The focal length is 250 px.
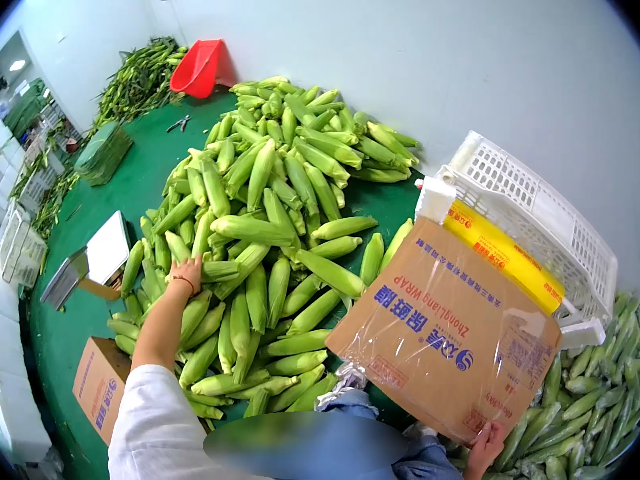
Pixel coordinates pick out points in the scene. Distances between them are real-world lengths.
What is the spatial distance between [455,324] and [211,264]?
580mm

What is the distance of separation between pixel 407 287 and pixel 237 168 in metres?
0.585

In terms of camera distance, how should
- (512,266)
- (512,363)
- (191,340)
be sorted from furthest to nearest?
(191,340), (512,266), (512,363)

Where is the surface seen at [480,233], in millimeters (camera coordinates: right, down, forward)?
(380, -15, 494)

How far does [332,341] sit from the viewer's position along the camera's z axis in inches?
16.55

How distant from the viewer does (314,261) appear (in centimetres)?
67.7

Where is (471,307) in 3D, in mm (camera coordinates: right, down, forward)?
(304, 134, 414)

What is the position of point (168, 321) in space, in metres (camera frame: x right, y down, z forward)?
(-0.254, 0.138, 0.344)

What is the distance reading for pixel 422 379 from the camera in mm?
370

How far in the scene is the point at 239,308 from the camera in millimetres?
625

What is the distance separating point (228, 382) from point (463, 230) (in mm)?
701

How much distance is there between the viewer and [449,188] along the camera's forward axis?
0.423m

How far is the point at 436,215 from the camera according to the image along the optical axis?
0.496 metres

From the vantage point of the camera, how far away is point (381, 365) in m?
0.390

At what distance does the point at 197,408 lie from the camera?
53.8cm

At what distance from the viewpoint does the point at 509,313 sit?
39.5 cm

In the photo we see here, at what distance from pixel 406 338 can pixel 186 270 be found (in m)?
0.507

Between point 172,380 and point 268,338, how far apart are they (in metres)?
0.416

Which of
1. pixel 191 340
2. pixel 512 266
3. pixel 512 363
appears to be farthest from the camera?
pixel 191 340

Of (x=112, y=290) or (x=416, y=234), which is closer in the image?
(x=416, y=234)

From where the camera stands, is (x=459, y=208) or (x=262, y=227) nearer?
(x=459, y=208)

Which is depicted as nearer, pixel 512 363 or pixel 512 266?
pixel 512 363

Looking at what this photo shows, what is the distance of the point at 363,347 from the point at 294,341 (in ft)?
0.944
